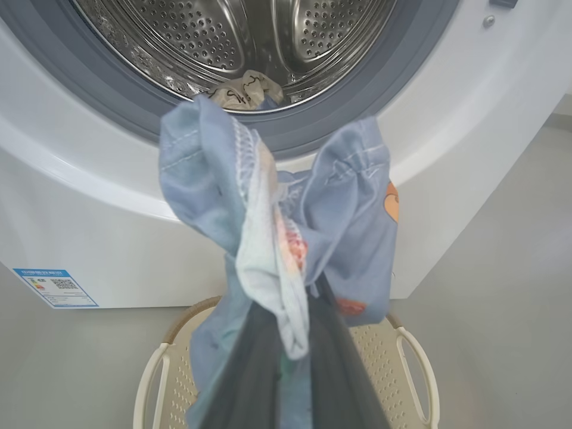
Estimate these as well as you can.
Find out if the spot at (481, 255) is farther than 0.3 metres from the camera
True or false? True
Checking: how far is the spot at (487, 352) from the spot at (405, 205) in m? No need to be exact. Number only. 0.33
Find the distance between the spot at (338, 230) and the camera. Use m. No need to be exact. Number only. 0.09
